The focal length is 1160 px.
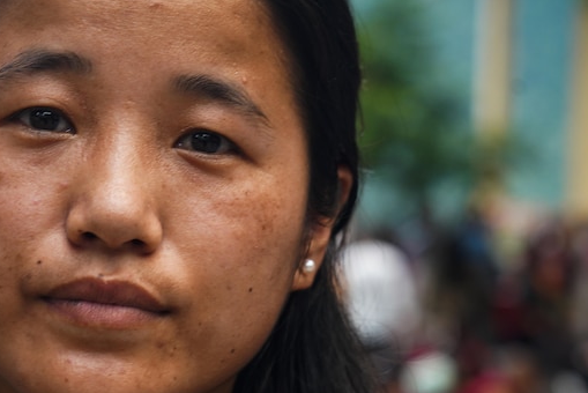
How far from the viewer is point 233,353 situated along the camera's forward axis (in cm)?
136

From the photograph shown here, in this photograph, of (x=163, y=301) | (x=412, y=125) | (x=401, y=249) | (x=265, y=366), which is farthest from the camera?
(x=412, y=125)

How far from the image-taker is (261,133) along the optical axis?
139 cm

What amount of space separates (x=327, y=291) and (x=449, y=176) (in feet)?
52.2

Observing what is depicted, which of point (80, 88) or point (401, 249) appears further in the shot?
point (401, 249)

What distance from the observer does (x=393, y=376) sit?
4487 millimetres

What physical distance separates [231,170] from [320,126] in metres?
0.20

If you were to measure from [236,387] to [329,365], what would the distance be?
0.45ft

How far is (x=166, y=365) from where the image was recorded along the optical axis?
1.29m

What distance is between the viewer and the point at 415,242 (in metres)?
16.3

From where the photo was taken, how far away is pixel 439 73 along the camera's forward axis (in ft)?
57.9

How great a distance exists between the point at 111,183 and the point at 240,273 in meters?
0.19

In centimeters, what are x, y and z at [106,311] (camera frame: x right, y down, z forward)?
(-20, 12, 124)

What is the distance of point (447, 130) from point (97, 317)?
16.4 metres

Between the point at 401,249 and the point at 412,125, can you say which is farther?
the point at 412,125

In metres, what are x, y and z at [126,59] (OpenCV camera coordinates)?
(-0.19, -0.15, 1.30)

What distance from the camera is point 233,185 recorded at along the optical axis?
136cm

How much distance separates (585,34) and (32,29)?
17.3 m

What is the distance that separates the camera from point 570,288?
13785mm

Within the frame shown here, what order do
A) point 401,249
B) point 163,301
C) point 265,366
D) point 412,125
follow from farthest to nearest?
point 412,125, point 401,249, point 265,366, point 163,301

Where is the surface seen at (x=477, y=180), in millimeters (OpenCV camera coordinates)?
(2790, -233, 17923)

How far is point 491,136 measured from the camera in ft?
58.8

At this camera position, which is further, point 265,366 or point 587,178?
point 587,178
